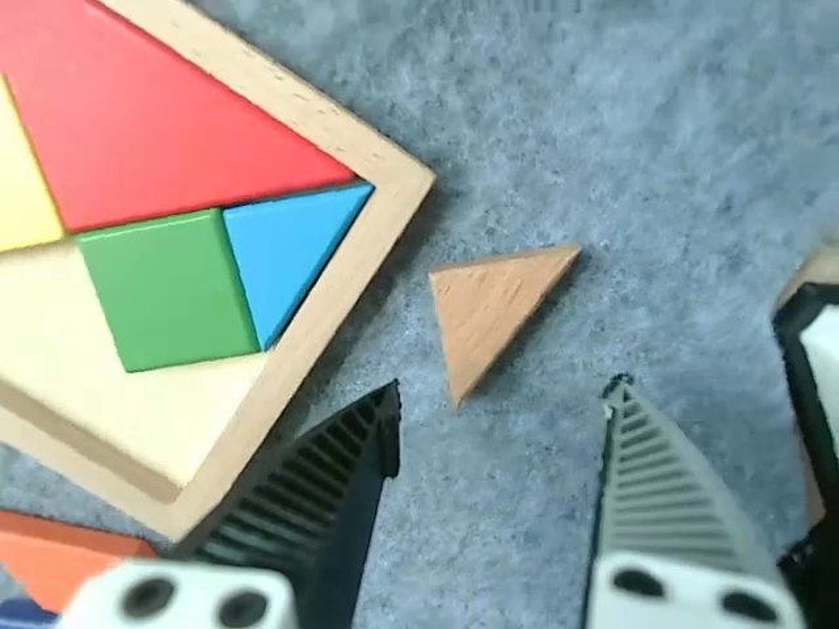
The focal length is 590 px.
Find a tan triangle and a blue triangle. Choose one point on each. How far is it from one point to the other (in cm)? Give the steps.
Tan triangle: pixel (497, 305), depth ~ 13.6 cm
Blue triangle: pixel (291, 250), depth ~ 13.2 cm
Offset across the image ~ 4.8 cm
Depth offset = 13.6 - 13.2 = 0.4 cm
Distance = sqrt(offset across the image**2 + depth offset**2) = sqrt(4.8**2 + 0.4**2) = 4.8 cm
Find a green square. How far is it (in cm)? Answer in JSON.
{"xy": [172, 290], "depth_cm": 13.6}
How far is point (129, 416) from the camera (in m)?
0.15
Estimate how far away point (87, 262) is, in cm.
13.5
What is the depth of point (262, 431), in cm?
14.7
